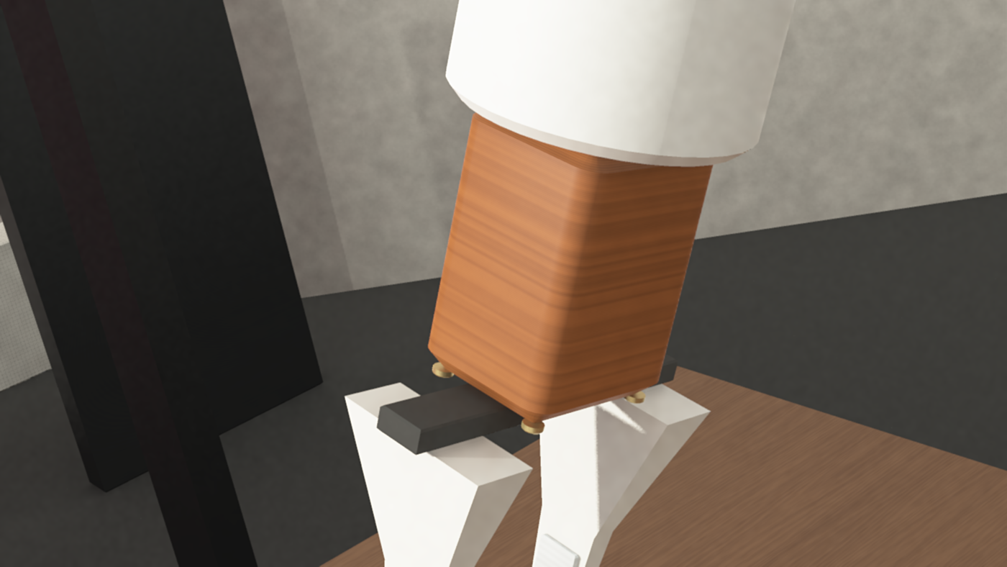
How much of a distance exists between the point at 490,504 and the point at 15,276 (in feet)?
10.811

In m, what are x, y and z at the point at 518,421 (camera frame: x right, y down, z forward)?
(0.003, 0.030, 0.350)

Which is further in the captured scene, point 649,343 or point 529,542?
point 529,542

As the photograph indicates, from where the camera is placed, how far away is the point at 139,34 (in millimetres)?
2817

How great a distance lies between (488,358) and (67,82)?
51.30 inches

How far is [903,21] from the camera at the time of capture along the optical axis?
10.836ft

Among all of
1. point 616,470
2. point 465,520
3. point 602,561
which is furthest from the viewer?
point 602,561

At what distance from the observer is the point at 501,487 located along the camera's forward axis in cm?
33.1

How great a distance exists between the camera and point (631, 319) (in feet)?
1.126

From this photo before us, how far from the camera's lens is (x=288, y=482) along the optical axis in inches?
112.20

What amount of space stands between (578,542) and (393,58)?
308.3cm

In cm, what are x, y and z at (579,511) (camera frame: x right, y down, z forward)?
(1.9, 5.6, 39.0)

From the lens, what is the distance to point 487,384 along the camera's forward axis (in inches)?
13.48

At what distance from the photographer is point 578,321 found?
329mm

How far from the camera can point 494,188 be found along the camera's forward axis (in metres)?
0.333

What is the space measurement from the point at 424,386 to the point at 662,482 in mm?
2125

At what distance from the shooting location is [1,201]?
2.757m

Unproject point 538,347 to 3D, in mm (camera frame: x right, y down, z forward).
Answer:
(7, 13, 330)

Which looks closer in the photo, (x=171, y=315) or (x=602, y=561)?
(x=602, y=561)

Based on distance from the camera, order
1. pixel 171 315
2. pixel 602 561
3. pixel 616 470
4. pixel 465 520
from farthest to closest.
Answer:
pixel 171 315 > pixel 602 561 > pixel 616 470 > pixel 465 520

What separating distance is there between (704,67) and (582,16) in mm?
26

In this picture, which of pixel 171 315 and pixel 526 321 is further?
pixel 171 315

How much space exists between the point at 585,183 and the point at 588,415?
0.278 feet
